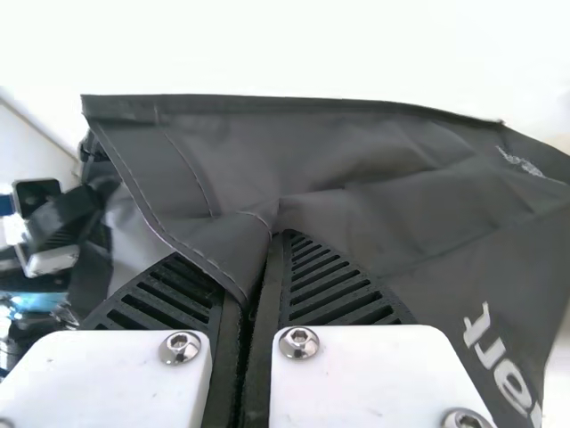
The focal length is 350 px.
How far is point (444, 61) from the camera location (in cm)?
39.6

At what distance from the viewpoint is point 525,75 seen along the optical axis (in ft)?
1.19

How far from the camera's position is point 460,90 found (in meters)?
0.42

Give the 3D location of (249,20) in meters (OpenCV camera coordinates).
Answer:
(-0.046, -0.247, 0.447)

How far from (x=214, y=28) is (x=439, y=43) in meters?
0.29

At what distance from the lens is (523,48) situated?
0.34 meters

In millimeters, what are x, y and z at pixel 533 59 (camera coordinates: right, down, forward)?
(245, -152, 341)

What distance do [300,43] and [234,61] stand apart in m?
0.11

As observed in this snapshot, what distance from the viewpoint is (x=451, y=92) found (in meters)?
0.43

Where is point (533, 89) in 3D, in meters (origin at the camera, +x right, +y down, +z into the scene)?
(0.268, -0.134, 0.374)

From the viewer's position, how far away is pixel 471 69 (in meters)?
0.39

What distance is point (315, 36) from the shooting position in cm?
43.5

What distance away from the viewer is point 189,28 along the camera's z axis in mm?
482

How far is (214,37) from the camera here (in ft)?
1.58
